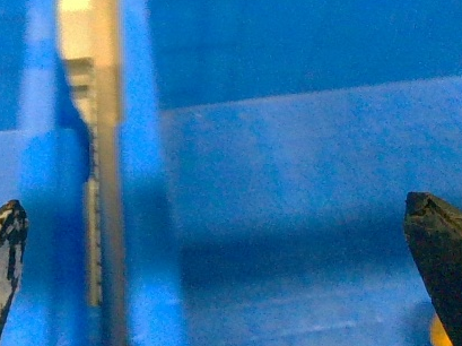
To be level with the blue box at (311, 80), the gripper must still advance 0.279 m.
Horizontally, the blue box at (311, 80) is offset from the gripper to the right.
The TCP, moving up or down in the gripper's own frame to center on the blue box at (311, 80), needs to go 0.104 m down.
